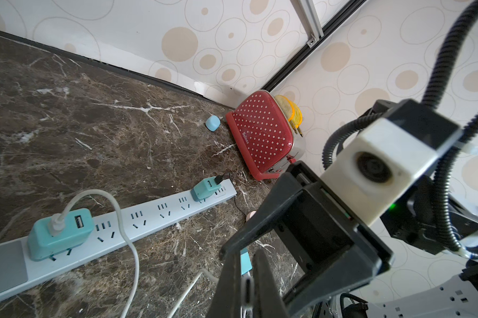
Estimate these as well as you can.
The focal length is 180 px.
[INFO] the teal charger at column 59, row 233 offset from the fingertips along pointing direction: 5.2 centimetres
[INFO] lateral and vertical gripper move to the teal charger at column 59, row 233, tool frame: 16.6 centimetres left, 4.1 centimetres down
